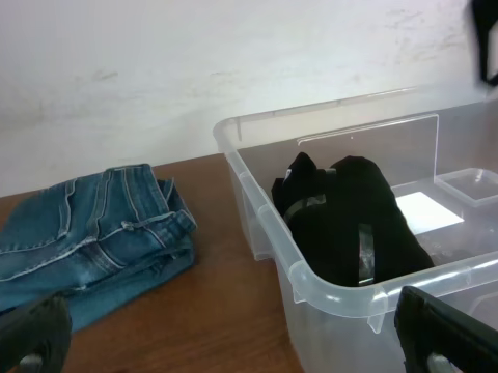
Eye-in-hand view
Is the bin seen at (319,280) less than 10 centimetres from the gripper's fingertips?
yes

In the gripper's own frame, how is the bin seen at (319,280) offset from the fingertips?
4.0 centimetres right, 3.8 centimetres down and 5.4 centimetres forward

